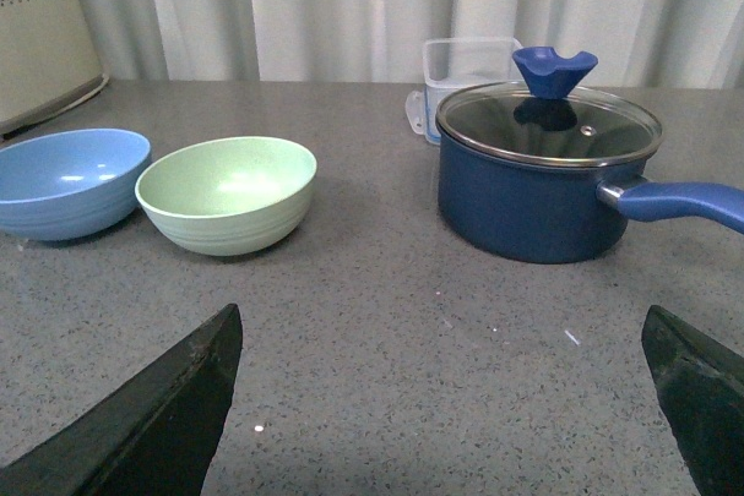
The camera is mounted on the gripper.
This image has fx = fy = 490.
Align with the long handle at <644, 201>: left or right?
[A] left [B] right
B
what's the forward distance to the long handle at <644, 201> from the fingertips along the gripper's axis
[A] 7.1 in [B] 4.1 in [C] 2.4 in
A
